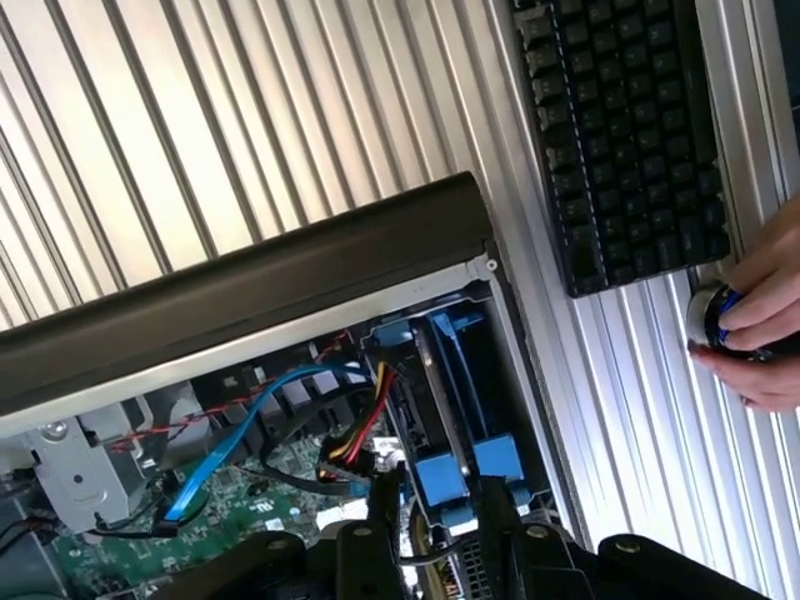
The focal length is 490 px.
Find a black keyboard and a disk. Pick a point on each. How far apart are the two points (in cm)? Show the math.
Black keyboard: pixel (625, 139), depth ≈ 34.8 cm
Disk: pixel (449, 411), depth ≈ 25.8 cm
Difference across the image ≈ 22.0 cm
Depth difference = 34.8 - 25.8 = 9.0 cm
Distance = √(difference across the image² + depth difference²) = √(22.0² + 9.0²) = 23.8 cm
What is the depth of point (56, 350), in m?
0.230
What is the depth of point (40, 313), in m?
0.401
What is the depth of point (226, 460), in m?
0.329
